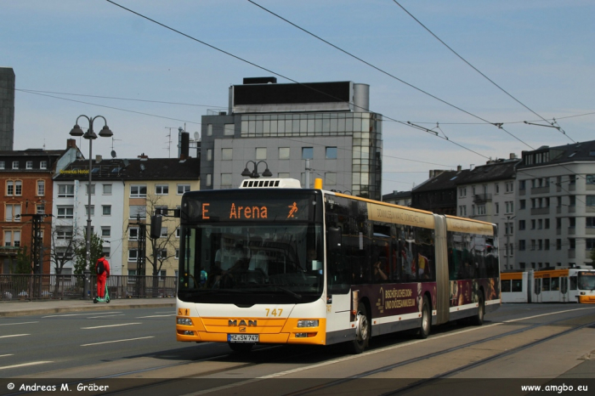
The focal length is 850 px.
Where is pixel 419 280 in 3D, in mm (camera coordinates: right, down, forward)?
(2761, 1876, 19297)

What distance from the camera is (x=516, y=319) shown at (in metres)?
30.1

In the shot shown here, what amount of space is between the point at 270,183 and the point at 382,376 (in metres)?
4.17

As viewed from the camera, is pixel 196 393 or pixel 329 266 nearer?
pixel 196 393

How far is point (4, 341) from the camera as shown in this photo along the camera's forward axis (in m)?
17.5

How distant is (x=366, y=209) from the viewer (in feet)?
53.3

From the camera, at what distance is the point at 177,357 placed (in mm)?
14812

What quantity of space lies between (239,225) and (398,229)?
5227 millimetres

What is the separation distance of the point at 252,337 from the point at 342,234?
8.11 feet

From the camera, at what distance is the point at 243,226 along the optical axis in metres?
13.9

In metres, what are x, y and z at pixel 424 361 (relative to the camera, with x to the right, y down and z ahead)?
(2.15, 2.76, 14.41)

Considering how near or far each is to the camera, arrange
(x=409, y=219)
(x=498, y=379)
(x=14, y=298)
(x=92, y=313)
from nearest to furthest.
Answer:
(x=498, y=379) < (x=409, y=219) < (x=92, y=313) < (x=14, y=298)

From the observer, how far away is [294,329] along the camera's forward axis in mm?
13484

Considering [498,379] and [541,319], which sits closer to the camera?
[498,379]

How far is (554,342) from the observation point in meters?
19.3

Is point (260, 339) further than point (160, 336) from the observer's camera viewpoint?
No

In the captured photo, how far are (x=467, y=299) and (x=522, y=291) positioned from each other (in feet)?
150

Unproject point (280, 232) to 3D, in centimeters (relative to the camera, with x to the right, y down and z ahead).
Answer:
(-27, 56, 1378)

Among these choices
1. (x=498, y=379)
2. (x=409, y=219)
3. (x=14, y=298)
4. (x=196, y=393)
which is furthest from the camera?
(x=14, y=298)

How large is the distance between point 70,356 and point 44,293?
2105 centimetres

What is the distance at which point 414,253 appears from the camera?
19.1 meters

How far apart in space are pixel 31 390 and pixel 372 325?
7.45 m

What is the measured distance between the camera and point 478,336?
67.5 ft
